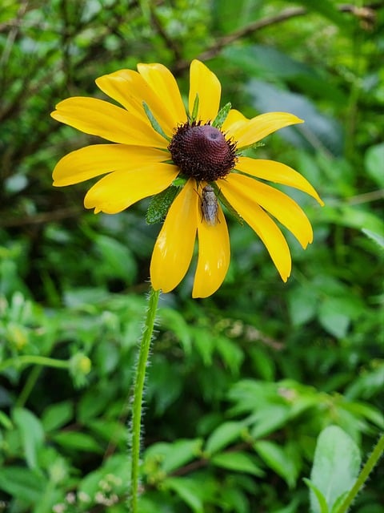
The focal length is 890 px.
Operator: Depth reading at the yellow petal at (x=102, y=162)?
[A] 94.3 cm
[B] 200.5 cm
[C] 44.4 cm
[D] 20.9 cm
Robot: [D]
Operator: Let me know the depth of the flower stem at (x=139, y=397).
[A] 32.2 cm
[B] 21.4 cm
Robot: [B]
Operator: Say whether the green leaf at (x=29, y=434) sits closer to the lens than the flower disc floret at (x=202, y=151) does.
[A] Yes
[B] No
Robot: [B]
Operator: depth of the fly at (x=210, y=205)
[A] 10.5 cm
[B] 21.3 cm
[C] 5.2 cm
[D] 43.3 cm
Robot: [B]
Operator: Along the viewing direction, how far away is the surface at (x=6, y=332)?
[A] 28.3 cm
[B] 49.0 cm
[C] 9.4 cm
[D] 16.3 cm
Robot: [A]
